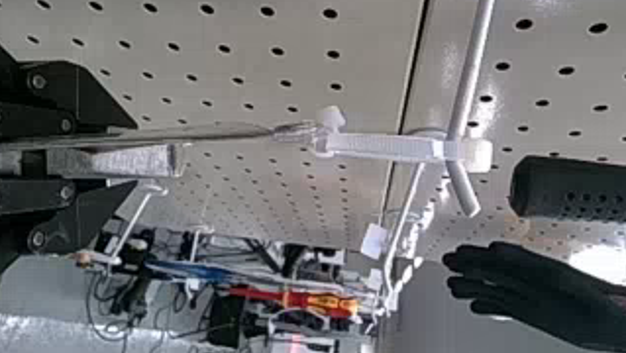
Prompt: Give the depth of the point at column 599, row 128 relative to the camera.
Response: 23.7 cm.

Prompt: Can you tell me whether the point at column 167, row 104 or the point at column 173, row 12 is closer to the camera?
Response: The point at column 173, row 12.

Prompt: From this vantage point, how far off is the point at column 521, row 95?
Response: 22.1 cm.

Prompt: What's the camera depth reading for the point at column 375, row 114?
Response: 26.1 cm.

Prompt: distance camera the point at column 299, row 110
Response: 26.9 cm.

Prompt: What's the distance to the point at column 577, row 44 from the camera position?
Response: 18.1 cm.

